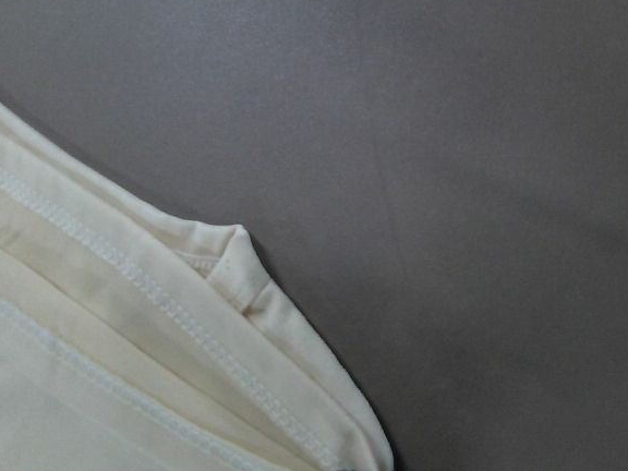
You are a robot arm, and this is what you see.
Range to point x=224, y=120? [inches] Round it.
7
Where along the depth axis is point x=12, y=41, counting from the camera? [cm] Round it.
21
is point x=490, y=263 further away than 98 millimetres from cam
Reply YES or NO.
YES
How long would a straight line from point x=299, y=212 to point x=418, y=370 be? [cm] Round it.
6
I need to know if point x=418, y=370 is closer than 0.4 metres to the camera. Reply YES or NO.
YES
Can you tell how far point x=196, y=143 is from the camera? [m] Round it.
0.18
